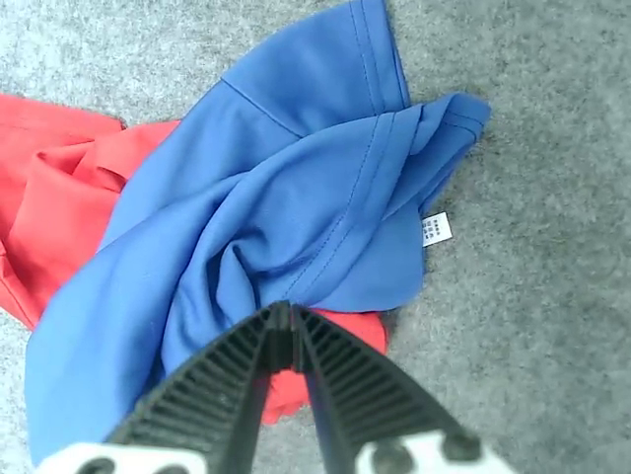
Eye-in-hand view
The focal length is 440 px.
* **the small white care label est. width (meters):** 0.014
